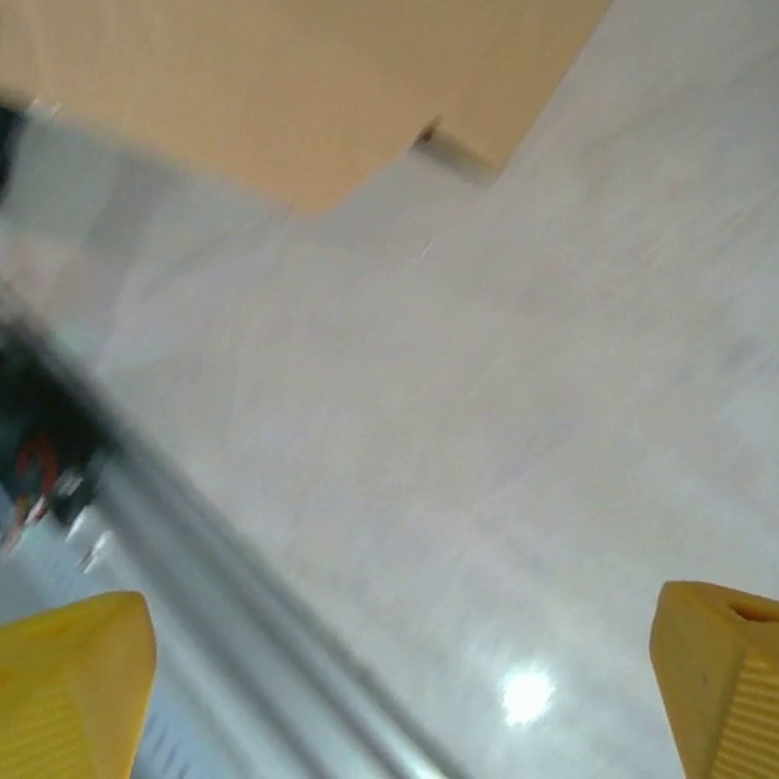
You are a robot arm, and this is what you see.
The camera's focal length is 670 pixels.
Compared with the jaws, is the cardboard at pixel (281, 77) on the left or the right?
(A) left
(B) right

A

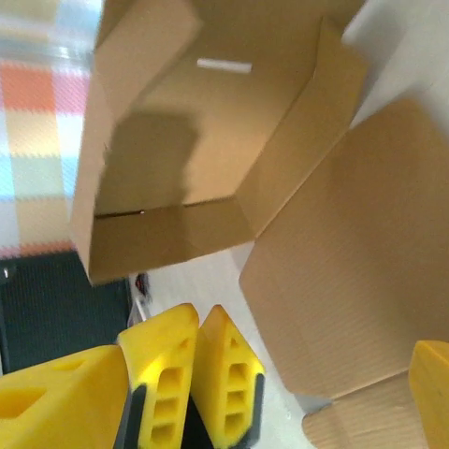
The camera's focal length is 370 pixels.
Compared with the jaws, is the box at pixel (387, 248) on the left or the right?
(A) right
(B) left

A

